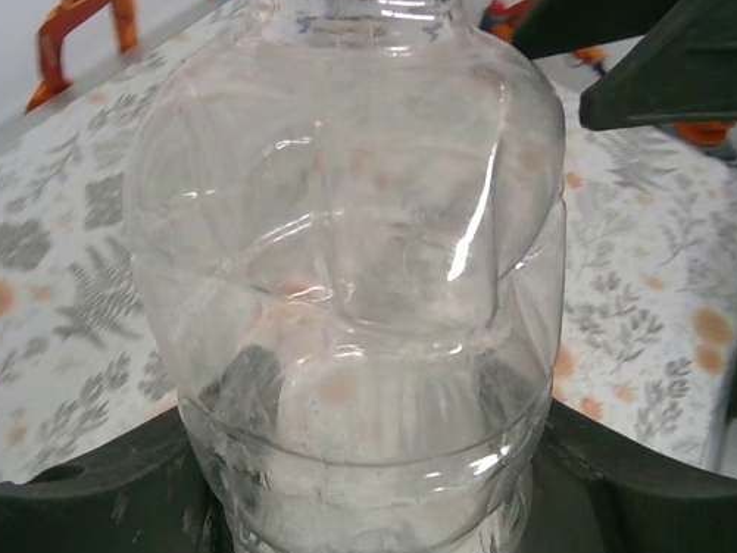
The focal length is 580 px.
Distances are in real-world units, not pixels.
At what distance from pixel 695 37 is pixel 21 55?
63.1 cm

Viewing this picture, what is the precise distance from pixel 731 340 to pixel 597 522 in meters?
0.59

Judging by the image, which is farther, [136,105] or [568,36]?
[136,105]

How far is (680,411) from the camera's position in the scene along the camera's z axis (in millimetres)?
504

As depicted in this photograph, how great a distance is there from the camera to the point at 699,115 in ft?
0.61

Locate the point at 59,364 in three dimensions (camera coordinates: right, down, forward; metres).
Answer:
(-0.244, 0.069, 0.452)

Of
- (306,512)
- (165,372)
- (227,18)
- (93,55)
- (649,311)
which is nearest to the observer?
(306,512)

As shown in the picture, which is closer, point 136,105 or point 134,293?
point 134,293

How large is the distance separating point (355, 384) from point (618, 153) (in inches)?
27.73

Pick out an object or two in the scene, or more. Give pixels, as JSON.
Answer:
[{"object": "clear bottle", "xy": [350, 265]}]

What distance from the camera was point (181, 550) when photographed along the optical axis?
0.08 m

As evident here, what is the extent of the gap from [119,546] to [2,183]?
58.8 centimetres

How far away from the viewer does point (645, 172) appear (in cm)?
67.7

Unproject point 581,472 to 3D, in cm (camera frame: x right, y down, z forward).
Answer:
(2.8, 2.6, 7.4)

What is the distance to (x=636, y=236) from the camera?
0.62m

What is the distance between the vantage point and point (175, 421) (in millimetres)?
101

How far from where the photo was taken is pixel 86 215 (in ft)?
1.76

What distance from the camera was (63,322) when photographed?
1.553ft
